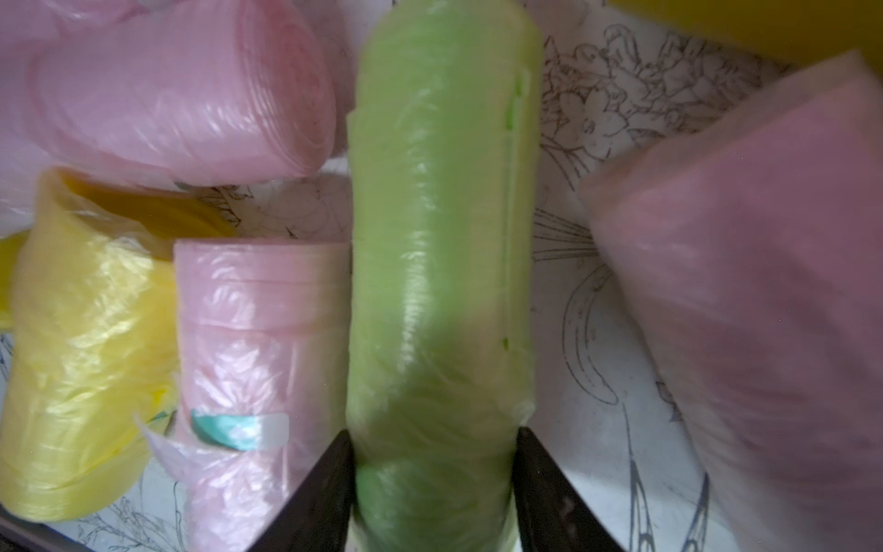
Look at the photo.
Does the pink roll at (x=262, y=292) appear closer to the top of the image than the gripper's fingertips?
yes
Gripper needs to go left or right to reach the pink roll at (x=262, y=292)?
left
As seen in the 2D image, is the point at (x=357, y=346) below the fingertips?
no
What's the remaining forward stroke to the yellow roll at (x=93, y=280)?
2 centimetres
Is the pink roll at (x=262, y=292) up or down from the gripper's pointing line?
up
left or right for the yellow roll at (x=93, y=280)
left
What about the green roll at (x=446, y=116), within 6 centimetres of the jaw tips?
no
